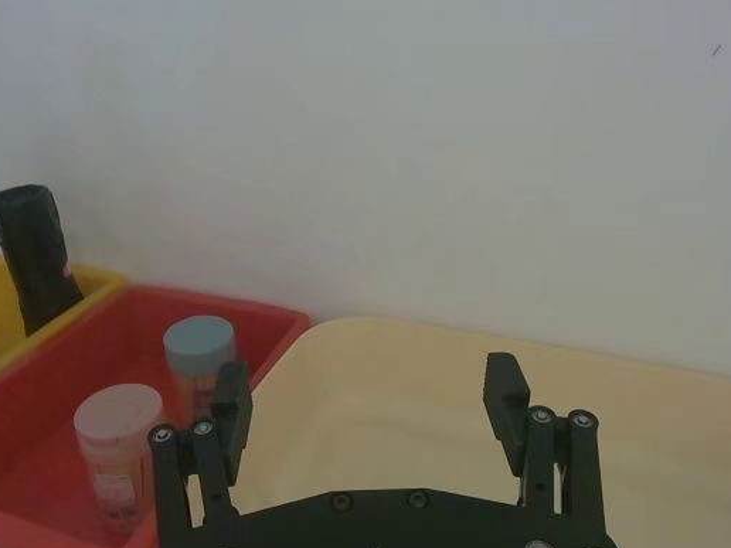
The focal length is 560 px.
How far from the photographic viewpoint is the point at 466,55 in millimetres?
340

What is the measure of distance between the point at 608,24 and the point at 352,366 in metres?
0.29

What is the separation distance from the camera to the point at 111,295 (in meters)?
0.47

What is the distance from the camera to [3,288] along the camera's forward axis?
0.52 meters

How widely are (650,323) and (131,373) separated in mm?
410

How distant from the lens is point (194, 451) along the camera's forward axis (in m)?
0.14

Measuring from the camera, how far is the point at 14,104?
468 millimetres

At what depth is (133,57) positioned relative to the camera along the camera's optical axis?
420 millimetres

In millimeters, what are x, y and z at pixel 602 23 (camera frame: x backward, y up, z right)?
(-307, 138, 130)

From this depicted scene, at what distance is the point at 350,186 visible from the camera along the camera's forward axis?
0.41 metres

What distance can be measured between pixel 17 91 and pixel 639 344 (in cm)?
53.2

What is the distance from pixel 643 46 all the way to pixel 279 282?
0.31 metres

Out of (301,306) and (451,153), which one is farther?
(301,306)

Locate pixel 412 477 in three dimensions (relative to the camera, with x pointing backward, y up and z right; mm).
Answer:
(-392, -143, 33)

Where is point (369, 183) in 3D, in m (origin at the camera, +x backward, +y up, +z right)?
(-0.402, 0.065, 0.002)

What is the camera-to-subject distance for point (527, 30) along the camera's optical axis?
0.32 metres

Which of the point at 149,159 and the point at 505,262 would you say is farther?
the point at 149,159

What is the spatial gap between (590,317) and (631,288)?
0.03 m

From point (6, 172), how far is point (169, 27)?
23.4 centimetres

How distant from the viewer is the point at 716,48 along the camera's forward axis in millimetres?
294

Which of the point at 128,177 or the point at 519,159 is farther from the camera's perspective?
the point at 128,177
